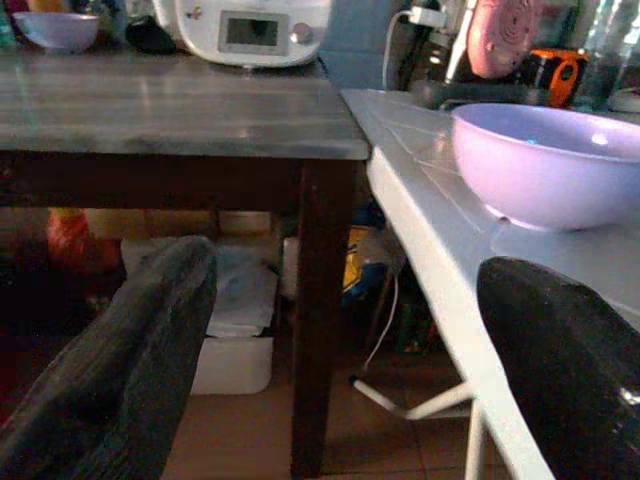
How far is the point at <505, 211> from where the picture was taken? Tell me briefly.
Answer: About 26.4 cm from the camera.
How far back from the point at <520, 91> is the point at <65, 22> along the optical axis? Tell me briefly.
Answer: 14.8 cm.
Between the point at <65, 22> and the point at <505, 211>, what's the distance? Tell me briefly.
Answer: That's roughly 86.7 cm.
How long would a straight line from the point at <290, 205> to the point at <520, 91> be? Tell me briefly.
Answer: Roughly 40.4 cm.
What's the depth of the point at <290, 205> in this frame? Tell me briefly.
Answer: Somewhere near 47.2 cm.
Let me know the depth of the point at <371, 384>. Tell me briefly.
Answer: It's about 101.6 cm away.
